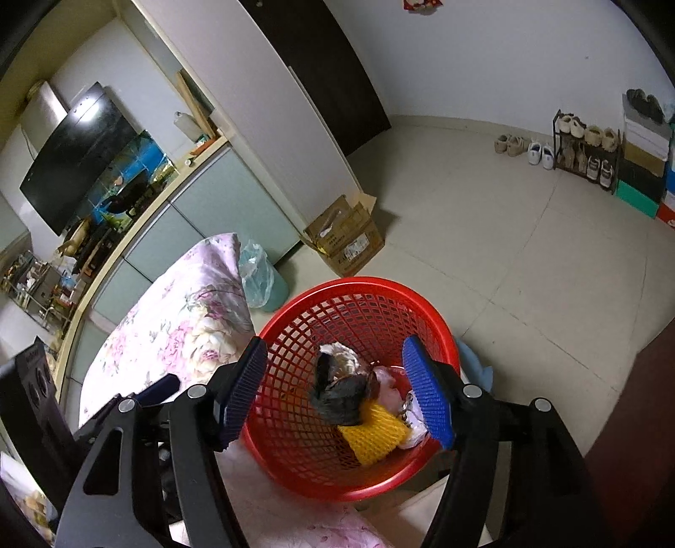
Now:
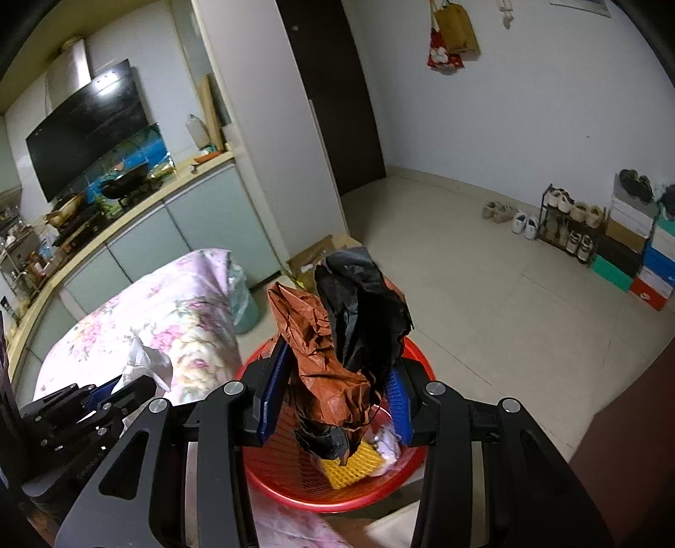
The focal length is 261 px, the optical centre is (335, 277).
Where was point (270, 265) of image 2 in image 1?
[289, 237]
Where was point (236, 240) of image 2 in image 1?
[249, 219]
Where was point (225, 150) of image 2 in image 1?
[217, 136]
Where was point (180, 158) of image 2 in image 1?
[178, 155]
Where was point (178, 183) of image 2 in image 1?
[179, 179]
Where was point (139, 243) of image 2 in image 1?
[155, 247]
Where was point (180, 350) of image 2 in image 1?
[192, 345]
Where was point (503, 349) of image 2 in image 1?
[538, 288]
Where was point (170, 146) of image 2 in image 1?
[164, 147]
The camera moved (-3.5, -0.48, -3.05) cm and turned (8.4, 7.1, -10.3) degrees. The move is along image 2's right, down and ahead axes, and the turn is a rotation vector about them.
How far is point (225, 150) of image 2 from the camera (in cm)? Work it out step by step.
Same point in image 1: (217, 136)
Lens distortion: too large to triangulate
Depth by eye ~ 103.7 cm
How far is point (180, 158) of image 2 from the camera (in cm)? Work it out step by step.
Same point in image 1: (178, 155)
Lens distortion: too large to triangulate
Depth by eye ~ 130.9 cm
